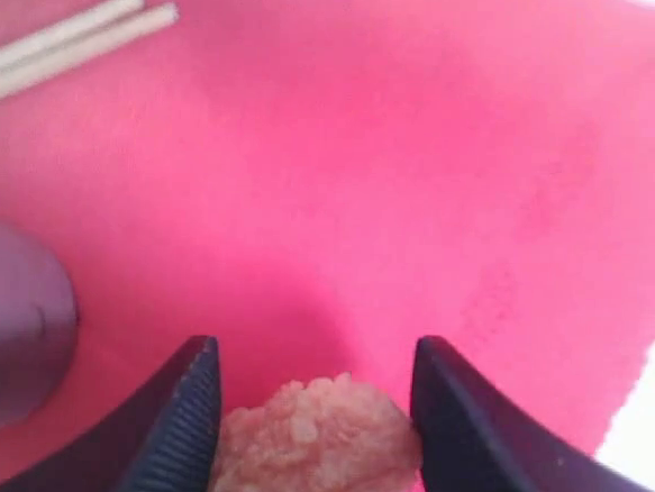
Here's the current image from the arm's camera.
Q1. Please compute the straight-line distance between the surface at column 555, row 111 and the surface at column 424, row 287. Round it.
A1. 6 cm

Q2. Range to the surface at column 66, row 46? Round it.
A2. 16 cm

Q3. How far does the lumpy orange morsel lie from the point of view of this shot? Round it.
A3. 11 cm

